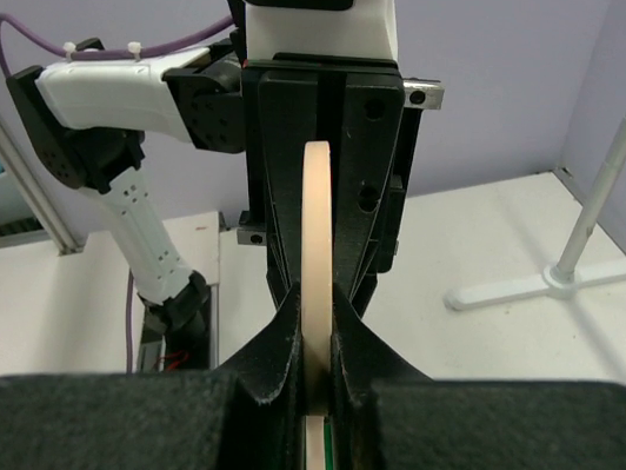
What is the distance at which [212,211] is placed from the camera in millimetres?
954

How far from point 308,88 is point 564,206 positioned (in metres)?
0.86

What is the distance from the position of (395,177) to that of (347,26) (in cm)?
6.8

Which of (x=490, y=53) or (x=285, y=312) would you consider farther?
(x=490, y=53)

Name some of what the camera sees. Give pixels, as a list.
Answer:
- hanger (317, 242)

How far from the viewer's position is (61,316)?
806mm

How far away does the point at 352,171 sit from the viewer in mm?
179

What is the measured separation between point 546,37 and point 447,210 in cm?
35.2

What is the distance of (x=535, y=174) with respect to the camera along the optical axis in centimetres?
98.7

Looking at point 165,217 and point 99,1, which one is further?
point 165,217

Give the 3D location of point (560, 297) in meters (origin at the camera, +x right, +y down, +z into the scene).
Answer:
(0.396, 0.100, 0.729)

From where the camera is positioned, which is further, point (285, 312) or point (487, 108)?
point (487, 108)

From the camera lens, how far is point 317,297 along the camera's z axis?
4.36 inches

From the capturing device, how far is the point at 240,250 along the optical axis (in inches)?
34.79

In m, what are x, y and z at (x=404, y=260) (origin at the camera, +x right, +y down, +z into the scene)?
(0.163, 0.046, 0.824)

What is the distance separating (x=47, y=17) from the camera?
66.5 cm

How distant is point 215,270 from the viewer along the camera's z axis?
0.84 metres

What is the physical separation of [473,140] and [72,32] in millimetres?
733
